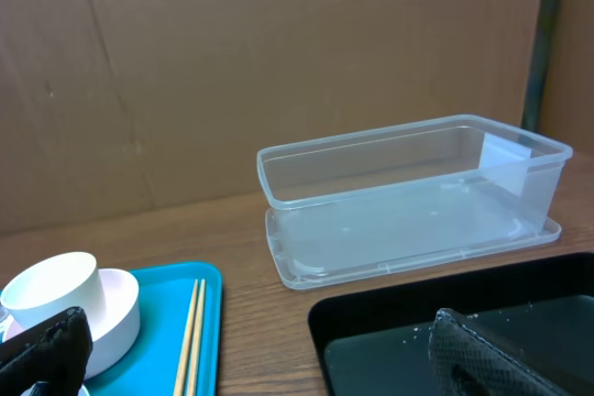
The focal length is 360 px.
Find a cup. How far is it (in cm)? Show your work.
Location: (35, 286)
Edge pixels: (2, 291), (102, 289)
Size in pixels = √((102 − 2)² + (291 − 289)²) = 100 px
Actual size ≈ 8.2 cm
Depth = focal length × actual size ÷ size in pixels = 360 × 8.2 ÷ 100 = 29.5 cm
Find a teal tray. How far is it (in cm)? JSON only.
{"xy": [143, 374], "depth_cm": 31.5}
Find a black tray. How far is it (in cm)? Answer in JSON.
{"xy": [541, 300], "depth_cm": 32.1}
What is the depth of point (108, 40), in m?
0.523
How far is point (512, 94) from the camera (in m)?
0.606
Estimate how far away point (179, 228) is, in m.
0.571
